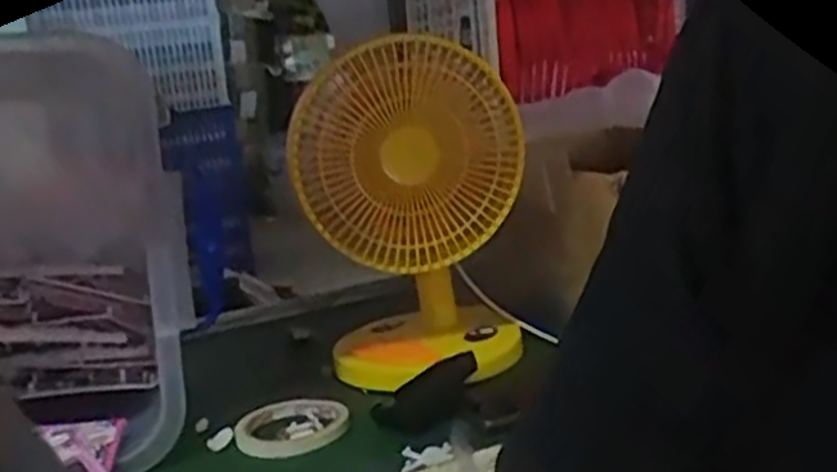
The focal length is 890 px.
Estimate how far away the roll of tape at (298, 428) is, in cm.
78.6
